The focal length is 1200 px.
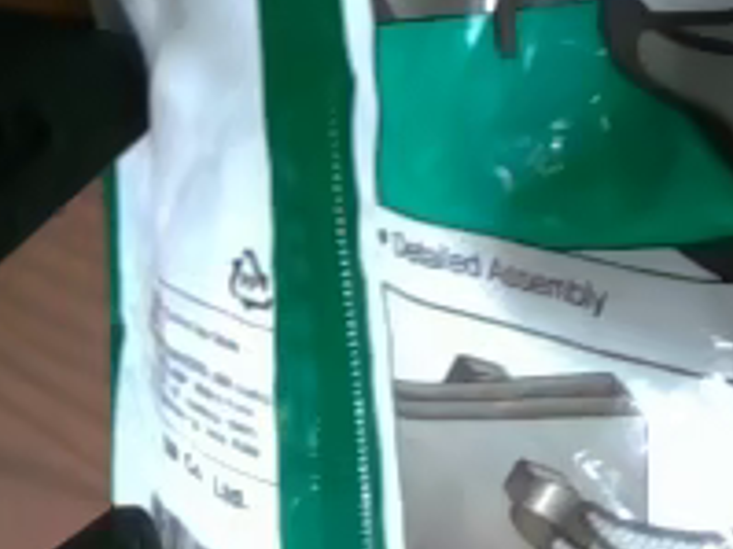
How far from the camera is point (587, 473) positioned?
4.83 inches

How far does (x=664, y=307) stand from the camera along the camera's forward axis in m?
0.112

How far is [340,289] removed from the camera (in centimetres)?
14.0

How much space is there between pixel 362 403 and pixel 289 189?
2.6 centimetres

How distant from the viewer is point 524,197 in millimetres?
116

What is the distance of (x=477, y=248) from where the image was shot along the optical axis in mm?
121

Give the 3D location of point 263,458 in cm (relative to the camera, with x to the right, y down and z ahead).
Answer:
(-1.2, 2.3, 16.2)

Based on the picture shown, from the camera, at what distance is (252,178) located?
0.150 meters

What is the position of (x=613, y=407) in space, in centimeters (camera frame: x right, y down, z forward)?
(2.5, 1.3, 11.8)

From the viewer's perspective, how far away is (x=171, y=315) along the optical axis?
171mm

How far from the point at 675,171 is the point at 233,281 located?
0.225 ft

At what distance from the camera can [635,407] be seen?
0.117m

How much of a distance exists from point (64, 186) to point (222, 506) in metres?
0.048

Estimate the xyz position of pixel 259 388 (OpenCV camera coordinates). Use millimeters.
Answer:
(-13, 14, 159)

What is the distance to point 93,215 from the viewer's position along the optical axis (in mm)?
202

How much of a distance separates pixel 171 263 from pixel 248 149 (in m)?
0.026

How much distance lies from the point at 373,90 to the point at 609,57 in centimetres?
2.8

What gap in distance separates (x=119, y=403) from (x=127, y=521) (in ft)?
0.343
